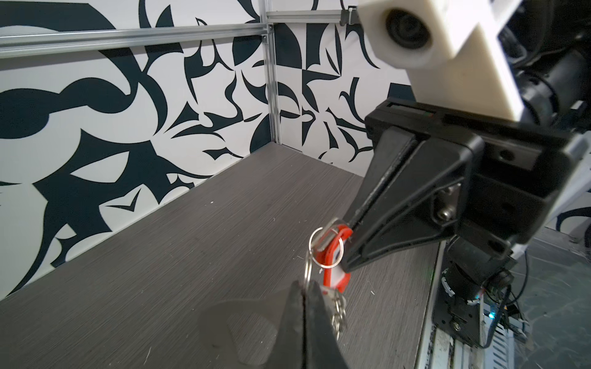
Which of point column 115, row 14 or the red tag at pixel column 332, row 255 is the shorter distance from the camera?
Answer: The red tag at pixel column 332, row 255.
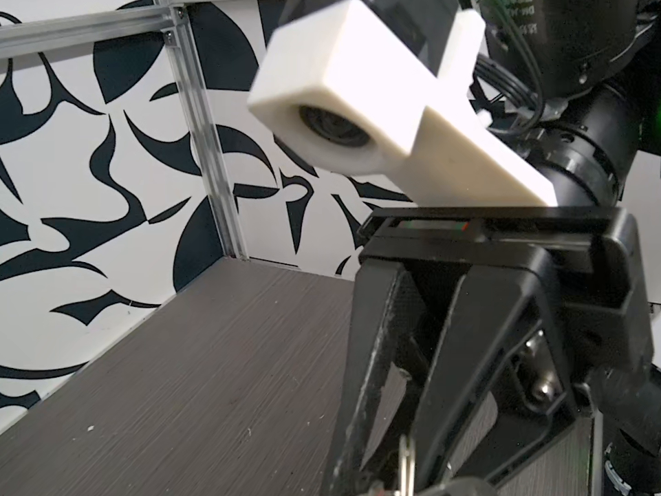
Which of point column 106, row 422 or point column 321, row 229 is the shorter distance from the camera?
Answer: Point column 106, row 422.
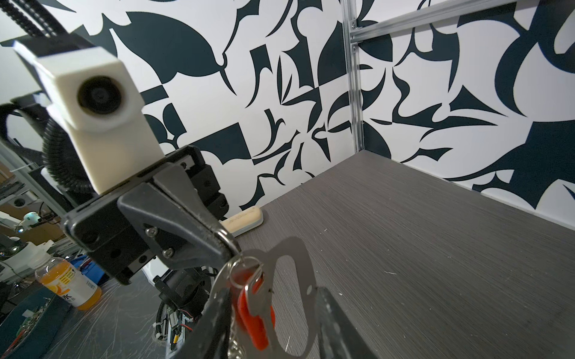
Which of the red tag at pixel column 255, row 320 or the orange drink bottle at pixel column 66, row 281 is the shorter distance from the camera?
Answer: The red tag.
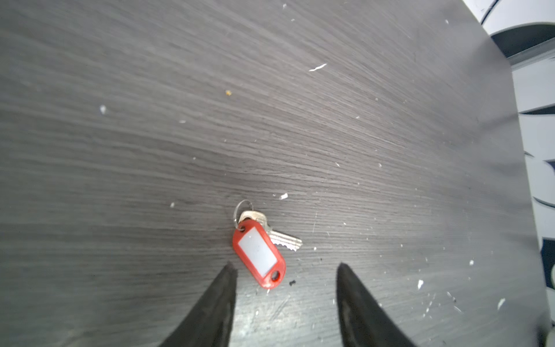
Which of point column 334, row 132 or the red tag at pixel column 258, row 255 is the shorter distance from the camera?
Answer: The red tag at pixel column 258, row 255.
